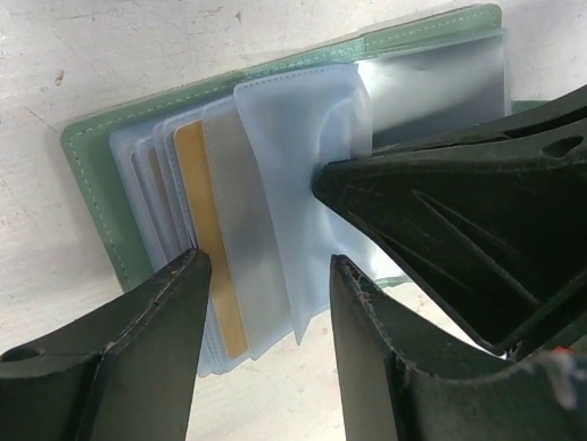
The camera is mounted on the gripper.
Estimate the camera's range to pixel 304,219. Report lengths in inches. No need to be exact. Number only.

7

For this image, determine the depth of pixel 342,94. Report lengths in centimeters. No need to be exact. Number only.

16

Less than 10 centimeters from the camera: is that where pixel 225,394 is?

no

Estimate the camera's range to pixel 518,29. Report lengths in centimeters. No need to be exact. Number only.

20

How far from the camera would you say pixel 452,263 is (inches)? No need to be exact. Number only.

6

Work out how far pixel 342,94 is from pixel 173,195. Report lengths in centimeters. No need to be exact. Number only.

6

